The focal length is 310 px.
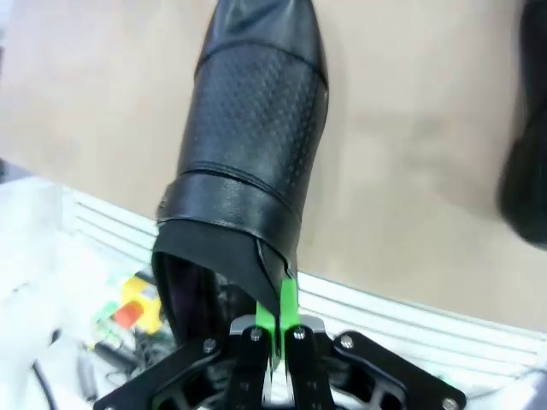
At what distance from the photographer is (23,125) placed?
0.363 m

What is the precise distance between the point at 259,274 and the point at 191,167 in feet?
0.181

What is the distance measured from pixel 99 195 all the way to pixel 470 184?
409mm

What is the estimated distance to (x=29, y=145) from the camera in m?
0.367

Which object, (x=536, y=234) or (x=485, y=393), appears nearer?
(x=536, y=234)

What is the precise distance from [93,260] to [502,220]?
650mm

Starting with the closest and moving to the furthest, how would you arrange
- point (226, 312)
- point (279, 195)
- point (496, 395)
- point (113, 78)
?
point (279, 195) → point (226, 312) → point (113, 78) → point (496, 395)

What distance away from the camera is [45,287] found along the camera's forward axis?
432mm

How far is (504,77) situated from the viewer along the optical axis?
20.4 centimetres

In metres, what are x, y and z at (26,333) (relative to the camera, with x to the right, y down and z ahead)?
(-0.404, 0.198, 0.358)

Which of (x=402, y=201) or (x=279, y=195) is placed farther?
(x=402, y=201)

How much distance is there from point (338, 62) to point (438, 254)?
195 mm

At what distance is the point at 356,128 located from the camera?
25.5 centimetres

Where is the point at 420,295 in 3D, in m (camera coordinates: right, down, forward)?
(0.143, 0.083, 0.276)

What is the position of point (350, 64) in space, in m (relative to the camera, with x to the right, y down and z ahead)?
(0.065, -0.126, 0.241)

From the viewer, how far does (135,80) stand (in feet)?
0.969

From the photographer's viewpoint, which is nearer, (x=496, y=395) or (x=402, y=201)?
(x=402, y=201)

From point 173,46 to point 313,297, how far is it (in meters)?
0.387

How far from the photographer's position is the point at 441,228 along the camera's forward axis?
256 millimetres

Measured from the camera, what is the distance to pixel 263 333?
10.6 cm

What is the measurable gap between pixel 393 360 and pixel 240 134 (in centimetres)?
10.7

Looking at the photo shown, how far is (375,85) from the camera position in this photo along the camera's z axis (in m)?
0.241

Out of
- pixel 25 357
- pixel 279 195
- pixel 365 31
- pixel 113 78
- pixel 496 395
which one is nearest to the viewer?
pixel 279 195
